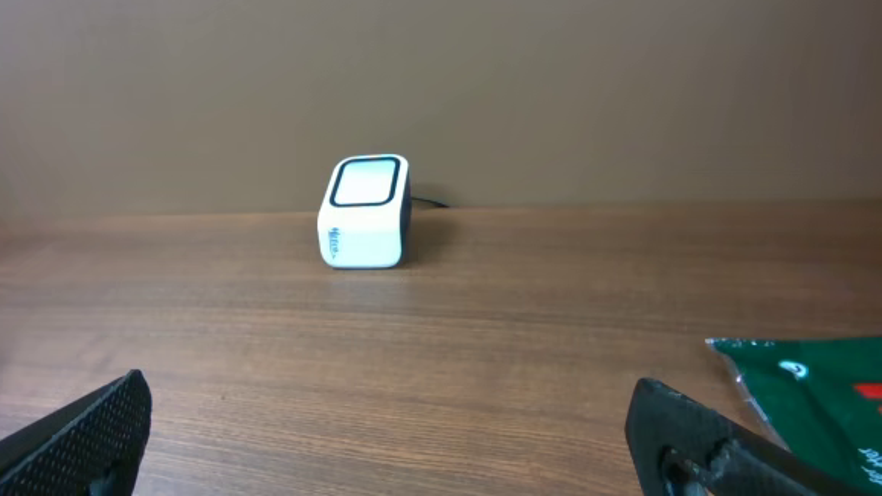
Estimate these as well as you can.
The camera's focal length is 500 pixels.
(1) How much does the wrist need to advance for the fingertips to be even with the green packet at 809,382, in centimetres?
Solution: approx. 16.9 centimetres
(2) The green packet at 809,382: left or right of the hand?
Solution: right
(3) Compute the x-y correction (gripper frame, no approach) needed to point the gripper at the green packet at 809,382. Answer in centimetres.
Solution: right 26.5 centimetres / down 15.0 centimetres
